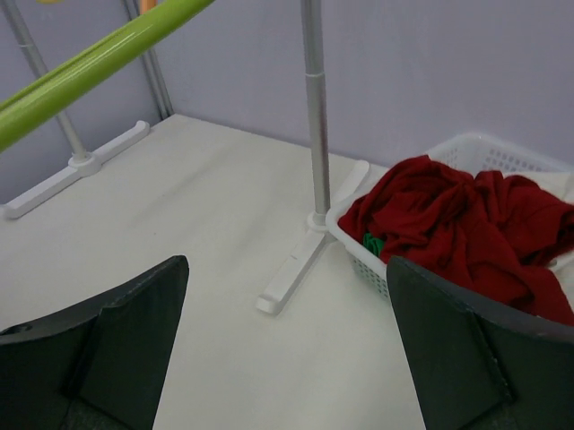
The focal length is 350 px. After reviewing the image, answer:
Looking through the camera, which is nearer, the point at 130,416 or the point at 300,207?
the point at 130,416

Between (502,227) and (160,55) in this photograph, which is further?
(160,55)

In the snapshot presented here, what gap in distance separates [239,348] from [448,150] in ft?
1.44

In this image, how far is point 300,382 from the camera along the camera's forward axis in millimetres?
395

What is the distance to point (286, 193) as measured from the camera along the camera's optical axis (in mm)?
658

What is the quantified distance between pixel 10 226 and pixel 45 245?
0.11m

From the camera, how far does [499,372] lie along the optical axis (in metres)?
0.07

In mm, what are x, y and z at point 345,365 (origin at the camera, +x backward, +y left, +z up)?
(-407, -64, -171)

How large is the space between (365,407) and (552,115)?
0.48 metres

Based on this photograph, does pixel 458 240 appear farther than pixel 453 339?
Yes

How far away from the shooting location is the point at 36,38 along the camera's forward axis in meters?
0.66

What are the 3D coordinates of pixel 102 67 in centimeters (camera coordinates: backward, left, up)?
(-14.8, 8.0, 6.4)

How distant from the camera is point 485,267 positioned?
341 mm

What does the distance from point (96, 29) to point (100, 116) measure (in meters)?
0.18

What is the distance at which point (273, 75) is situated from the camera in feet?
2.36

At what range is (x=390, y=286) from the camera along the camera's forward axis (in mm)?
147

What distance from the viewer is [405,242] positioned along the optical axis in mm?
381

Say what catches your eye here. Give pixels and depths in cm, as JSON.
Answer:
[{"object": "t-shirt", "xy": [448, 216], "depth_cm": 39.4}]
